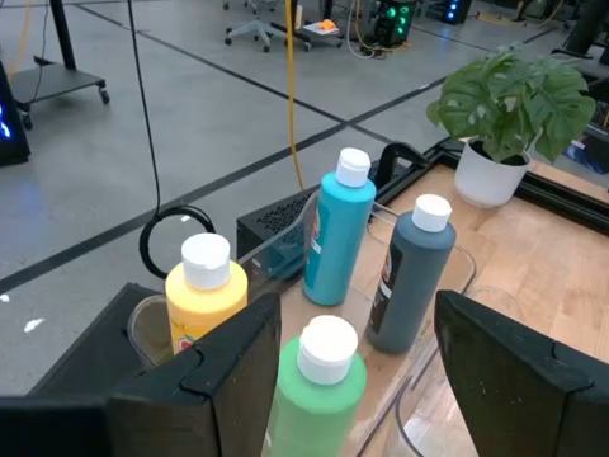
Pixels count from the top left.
Looking at this photo, what's the depth of the spot at pixel (468, 177)?
(A) 2 ft
(B) 4 ft
(C) 3 ft
(D) 6 ft
-> (A)
Say the depth of the spot at pixel (294, 202).
(A) 5 ft
(B) 3 ft
-> (B)
Which would the camera see as farther away: the spot at pixel (45, 323) or the spot at pixel (366, 220)?
(A) the spot at pixel (366, 220)
(B) the spot at pixel (45, 323)
-> (B)
